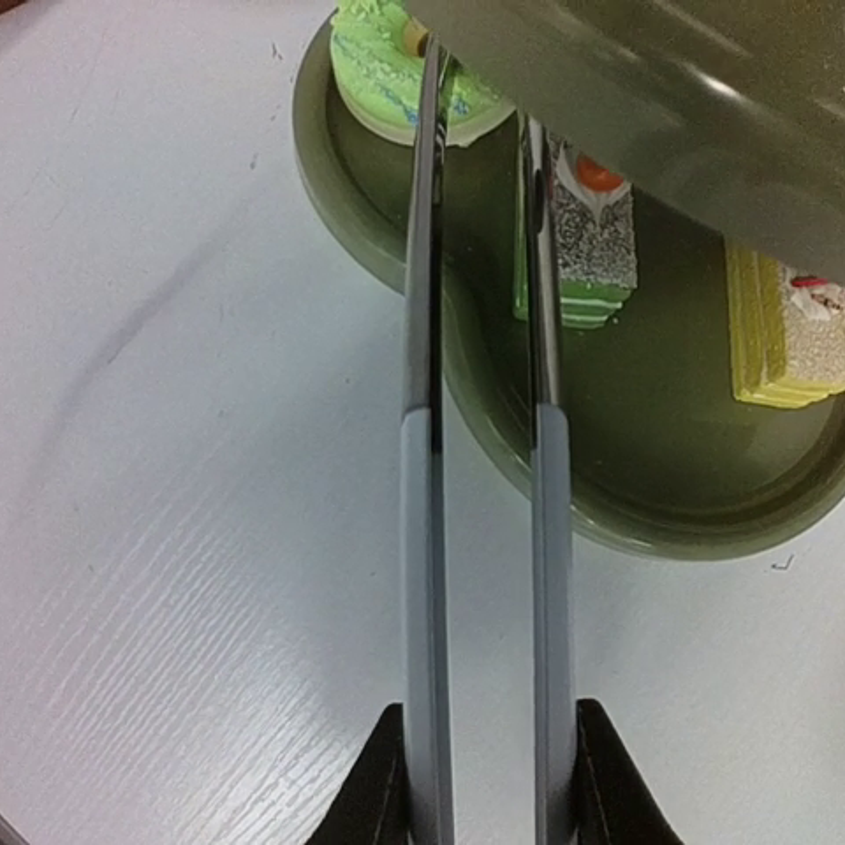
Would it be wrong to say the gripper is to the right of the yellow layered slice at pixel (787, 319) in the wrist camera image?
=> yes
A robot computes the horizontal offset from the green-and-white layered slice at pixel (580, 256) to the yellow layered slice at pixel (787, 319) in image pixels, with x increasing rightward. Is that offset positive or negative?
=> positive
If an object at the centre and the green-and-white layered slice at pixel (580, 256) were listed from left to right, would the green-and-white layered slice at pixel (580, 256) be listed after or before the centre object?
=> after
